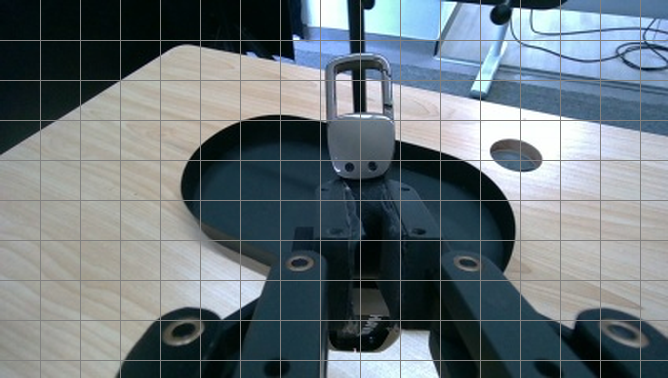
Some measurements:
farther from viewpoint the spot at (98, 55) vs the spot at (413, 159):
the spot at (98, 55)
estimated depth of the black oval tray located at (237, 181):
350mm
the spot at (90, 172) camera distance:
378mm
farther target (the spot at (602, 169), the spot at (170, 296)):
the spot at (602, 169)
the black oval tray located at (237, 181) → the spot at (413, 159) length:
179mm
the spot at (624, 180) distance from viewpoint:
319mm
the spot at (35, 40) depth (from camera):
873mm
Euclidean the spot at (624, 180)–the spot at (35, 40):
1234mm
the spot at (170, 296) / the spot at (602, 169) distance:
410mm
